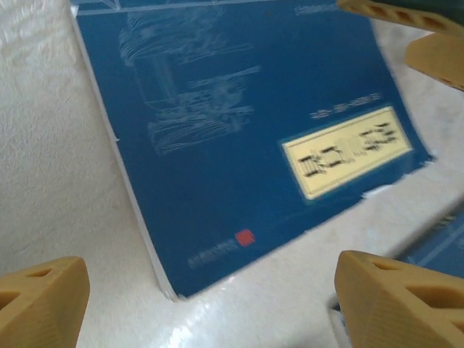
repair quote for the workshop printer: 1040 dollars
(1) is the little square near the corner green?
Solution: no, it's red
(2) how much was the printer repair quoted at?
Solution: the repair was quoted at 1040 dollars.
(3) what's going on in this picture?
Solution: a flat, dark blue book-like item with a pale yellow label and a small red square lies on a light surface, with tan gripper fingers at the edges and part of another blue item at the lower right.
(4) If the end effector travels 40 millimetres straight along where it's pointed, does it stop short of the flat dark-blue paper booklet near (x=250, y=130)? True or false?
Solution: true
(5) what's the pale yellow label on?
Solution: the big dark blue cover
